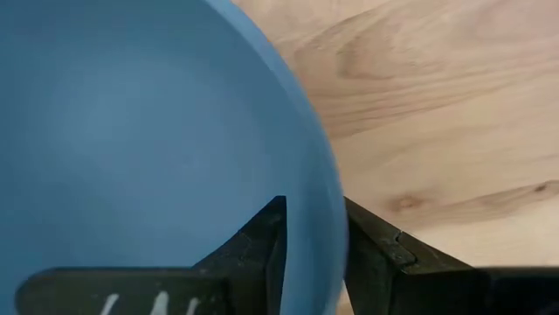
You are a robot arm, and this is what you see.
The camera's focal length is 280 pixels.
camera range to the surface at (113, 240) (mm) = 152
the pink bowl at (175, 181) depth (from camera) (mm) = pink bowl not visible
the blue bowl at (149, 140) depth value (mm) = 139
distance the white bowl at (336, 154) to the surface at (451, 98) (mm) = no white bowl in this image
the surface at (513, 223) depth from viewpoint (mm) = 135
